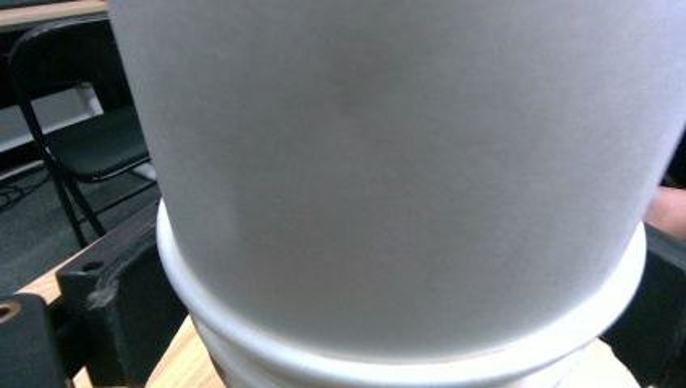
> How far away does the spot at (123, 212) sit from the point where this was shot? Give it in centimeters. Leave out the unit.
146.7
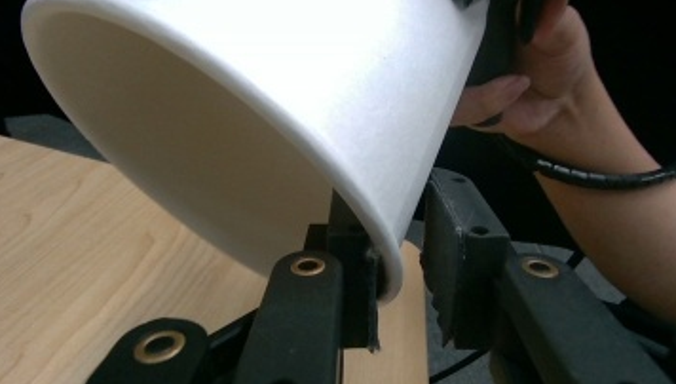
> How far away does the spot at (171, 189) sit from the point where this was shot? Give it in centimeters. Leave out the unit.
16.6
